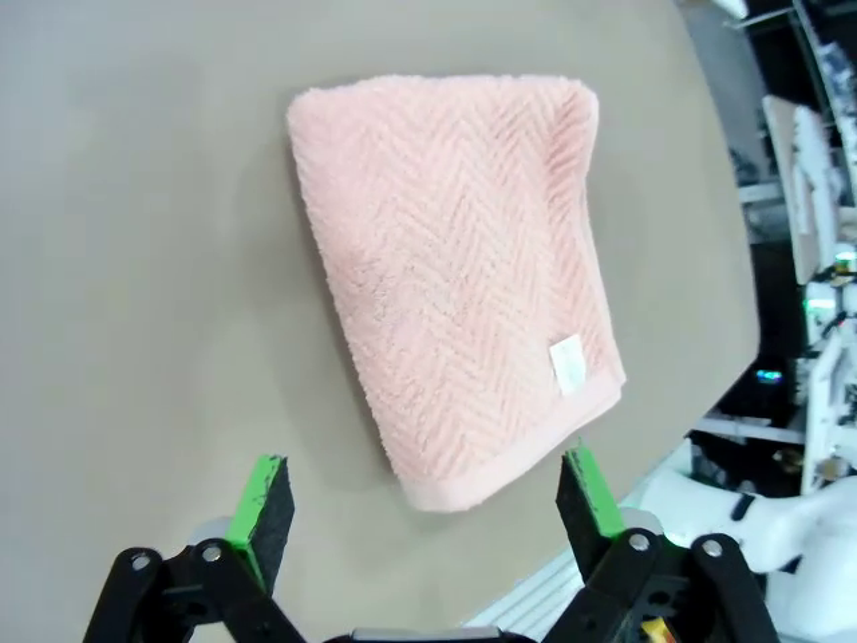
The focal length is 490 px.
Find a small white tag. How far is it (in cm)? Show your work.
Location: (567, 365)
Endpoints: (563, 339), (576, 393)
Apparent size = √((576 − 563)² + (393 − 339)²) = 56 px
True size ≈ 3.9 cm
Distance from the camera = focal length × true size / apparent size = 490 × 3.9 / 56 = 34.1 cm
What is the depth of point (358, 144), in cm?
23.8
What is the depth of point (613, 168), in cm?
44.7
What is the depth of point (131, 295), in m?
0.23
